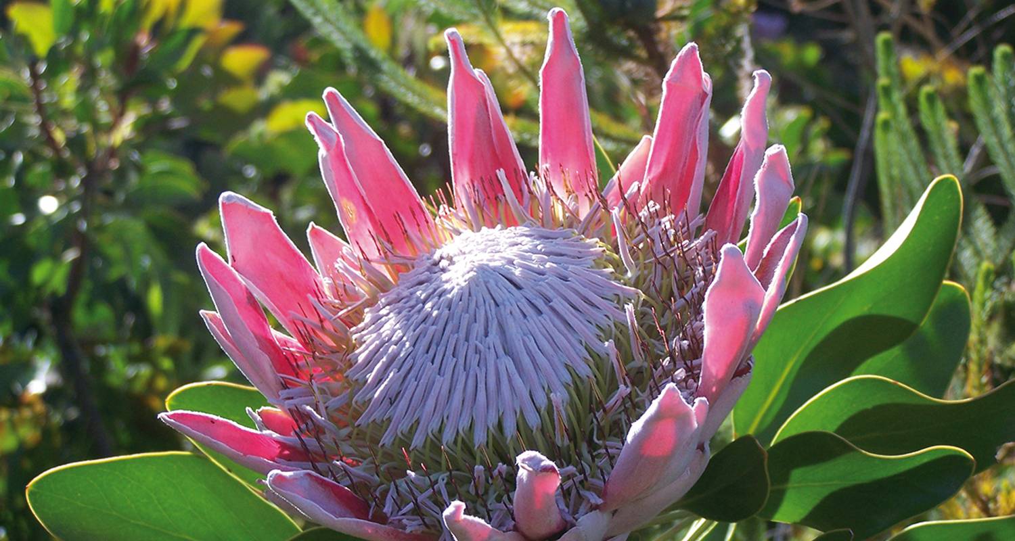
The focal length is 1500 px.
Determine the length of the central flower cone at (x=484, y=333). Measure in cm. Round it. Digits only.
9

